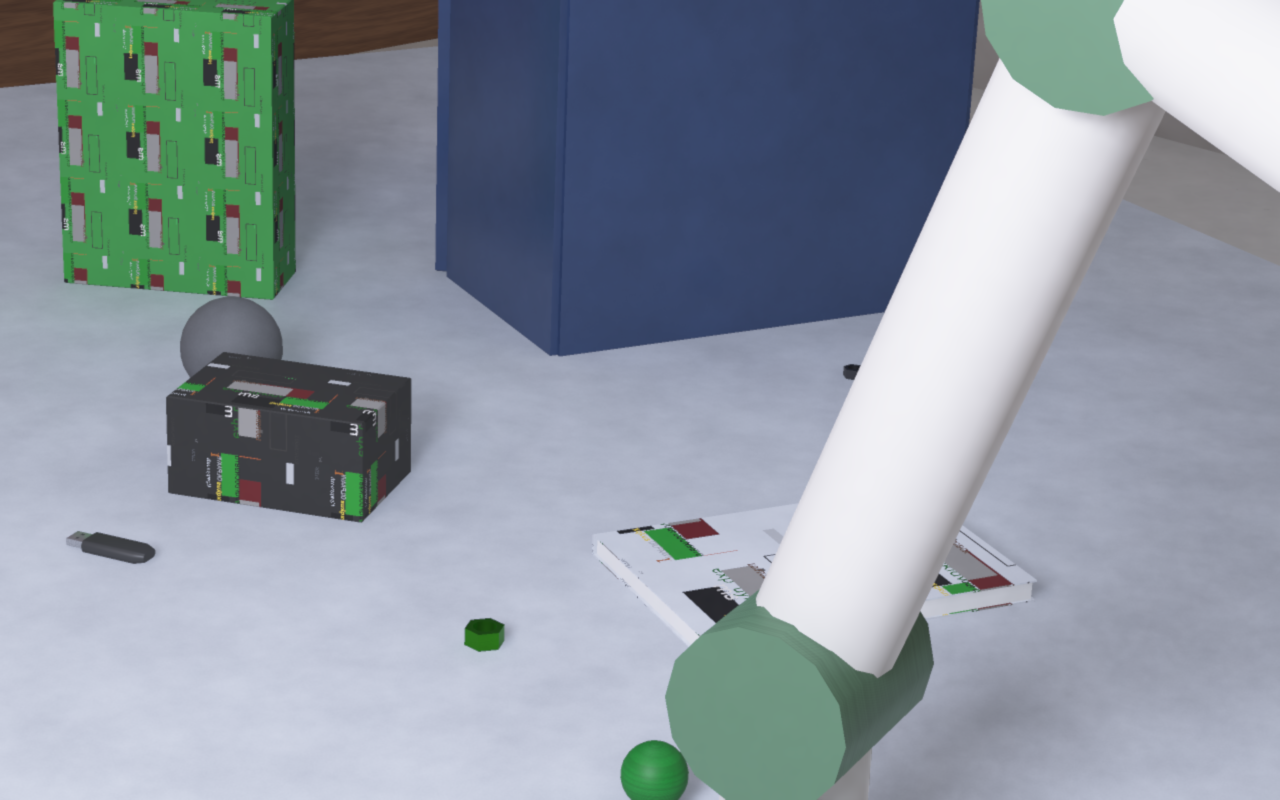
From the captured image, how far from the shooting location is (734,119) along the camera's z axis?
6.175ft

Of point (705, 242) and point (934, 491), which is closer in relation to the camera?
point (934, 491)

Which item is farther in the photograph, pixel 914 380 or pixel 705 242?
pixel 705 242

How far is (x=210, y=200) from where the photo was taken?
1948 millimetres

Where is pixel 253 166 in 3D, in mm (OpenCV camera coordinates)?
(-275, -166, 1935)

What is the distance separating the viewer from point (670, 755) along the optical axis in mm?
1293

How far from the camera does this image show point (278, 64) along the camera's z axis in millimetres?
1926

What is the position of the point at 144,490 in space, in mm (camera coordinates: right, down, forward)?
(-298, 54, 1638)

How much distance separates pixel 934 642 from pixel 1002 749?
12.2cm

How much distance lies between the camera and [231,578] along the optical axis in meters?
1.528

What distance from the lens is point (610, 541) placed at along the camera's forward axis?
1564mm

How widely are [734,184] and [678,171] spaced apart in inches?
1.85

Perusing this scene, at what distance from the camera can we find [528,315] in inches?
75.10

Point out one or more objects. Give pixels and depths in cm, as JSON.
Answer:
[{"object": "plug", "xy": [112, 547], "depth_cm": 154.2}, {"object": "nut", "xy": [484, 634], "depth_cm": 145.1}]

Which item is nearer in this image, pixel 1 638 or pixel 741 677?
pixel 741 677

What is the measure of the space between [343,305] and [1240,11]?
44.53 inches

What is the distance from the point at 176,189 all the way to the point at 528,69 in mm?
283

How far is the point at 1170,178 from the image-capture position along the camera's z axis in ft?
16.670
